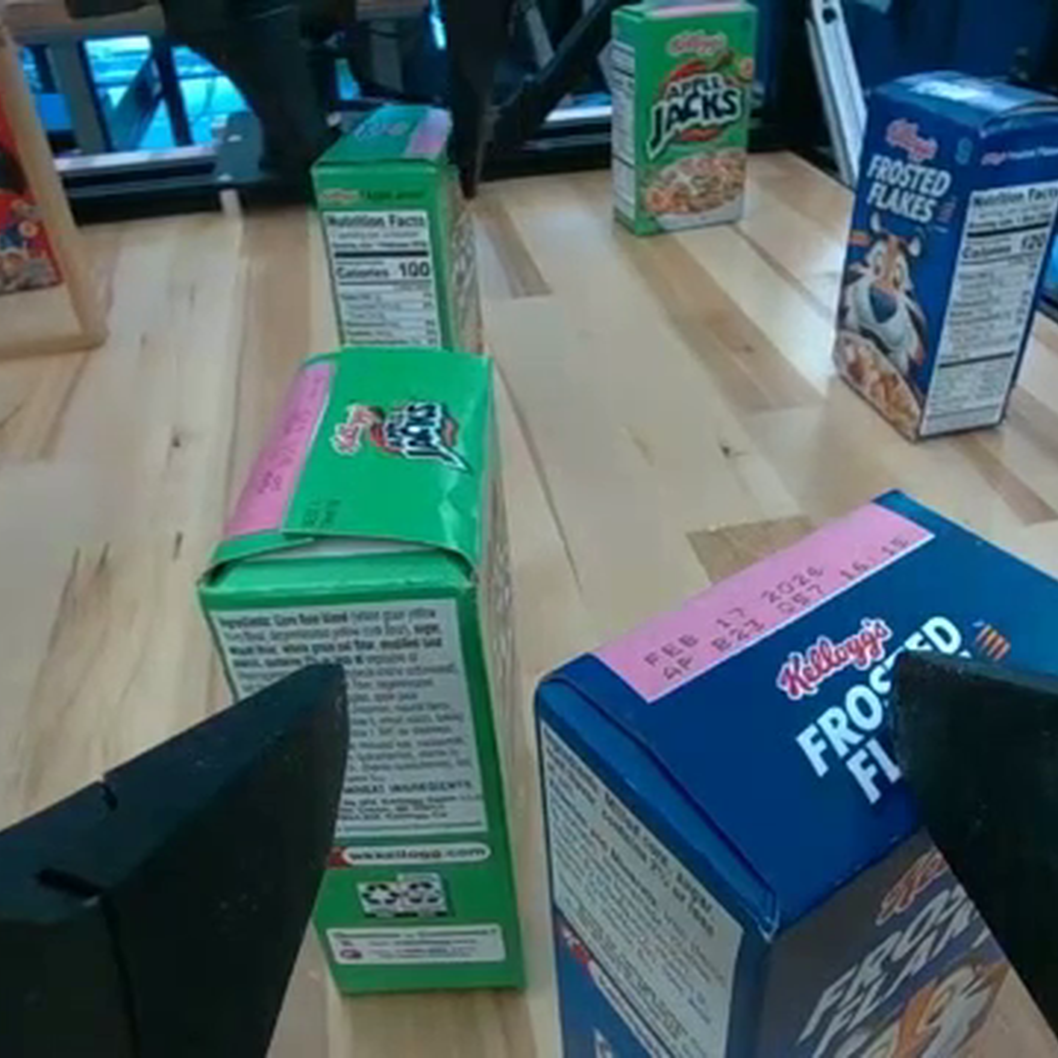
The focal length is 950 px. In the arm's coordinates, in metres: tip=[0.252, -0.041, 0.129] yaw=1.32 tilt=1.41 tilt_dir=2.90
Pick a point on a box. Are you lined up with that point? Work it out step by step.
Box: pixel (386, 218)
Going straight down, the gripper lands at: (614, 749)
Error right in the picture ≈ -0.056 m
Error up in the picture ≈ 0.231 m
Picture right, in the arm's axes = (cos(yaw), sin(yaw)) = (cos(1.32), sin(1.32)) = (0.248, 0.969)
Picture up, in the arm's axes = (-sin(yaw), cos(yaw)) = (-0.969, 0.248)
Move = error right × picture right + error up × picture up = -0.056 × (0.248, 0.969) + 0.231 × (-0.969, 0.248) = (-0.238, 0.003) m
New position = tip + move = (0.252, -0.041) + (-0.238, 0.003) = (0.014, -0.038) m
Distance to move = √((-0.238)² + 0.003²) = 0.238 m
Lined up (within 0.02 m)? 0.238 ≥ 0.02, so no
